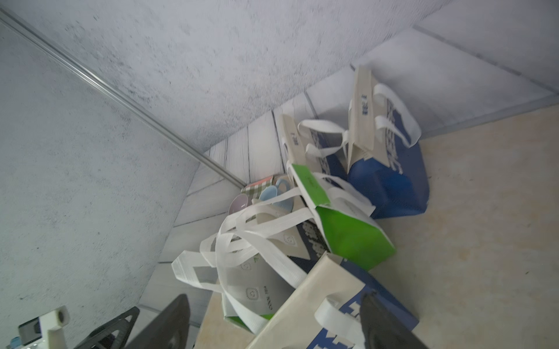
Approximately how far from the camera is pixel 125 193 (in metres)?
0.640

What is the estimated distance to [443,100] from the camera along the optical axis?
1.433 ft

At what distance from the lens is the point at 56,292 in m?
0.500

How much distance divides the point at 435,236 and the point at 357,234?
0.579 feet

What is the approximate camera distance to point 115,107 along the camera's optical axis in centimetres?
65.2

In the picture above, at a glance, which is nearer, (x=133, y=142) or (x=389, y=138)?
(x=389, y=138)

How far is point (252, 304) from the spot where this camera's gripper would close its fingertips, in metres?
0.276

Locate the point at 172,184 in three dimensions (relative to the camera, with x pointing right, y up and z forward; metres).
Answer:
(-0.398, 0.003, 0.754)

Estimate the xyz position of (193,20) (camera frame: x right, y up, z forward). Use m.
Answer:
(-0.185, 0.345, 0.439)

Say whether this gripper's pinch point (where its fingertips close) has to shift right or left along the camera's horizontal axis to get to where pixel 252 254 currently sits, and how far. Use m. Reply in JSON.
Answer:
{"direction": "left", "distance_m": 0.040}

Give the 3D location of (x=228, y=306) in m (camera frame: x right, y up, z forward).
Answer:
(-0.074, -0.177, 0.308)

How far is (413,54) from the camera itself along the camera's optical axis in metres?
0.391

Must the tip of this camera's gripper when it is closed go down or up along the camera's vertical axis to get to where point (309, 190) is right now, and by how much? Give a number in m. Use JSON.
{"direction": "up", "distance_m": 0.043}

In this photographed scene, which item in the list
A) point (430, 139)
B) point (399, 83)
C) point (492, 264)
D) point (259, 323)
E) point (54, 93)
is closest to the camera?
point (259, 323)

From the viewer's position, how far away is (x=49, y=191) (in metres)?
0.518

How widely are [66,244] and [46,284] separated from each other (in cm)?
9.3

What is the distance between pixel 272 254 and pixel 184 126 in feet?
2.051

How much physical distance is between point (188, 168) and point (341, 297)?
74.0 centimetres

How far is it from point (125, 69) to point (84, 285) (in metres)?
0.579

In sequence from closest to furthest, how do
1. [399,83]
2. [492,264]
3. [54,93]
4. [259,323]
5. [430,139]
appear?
[259,323]
[492,264]
[399,83]
[430,139]
[54,93]

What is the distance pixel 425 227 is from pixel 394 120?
0.712ft

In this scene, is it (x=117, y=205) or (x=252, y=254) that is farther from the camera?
(x=117, y=205)

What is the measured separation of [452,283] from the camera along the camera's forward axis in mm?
343

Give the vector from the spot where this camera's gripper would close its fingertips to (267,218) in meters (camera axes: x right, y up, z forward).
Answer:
(-0.016, -0.003, 0.244)

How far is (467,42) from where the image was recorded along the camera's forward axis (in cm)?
34.9

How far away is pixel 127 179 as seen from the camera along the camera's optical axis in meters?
0.649

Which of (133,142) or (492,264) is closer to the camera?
(492,264)
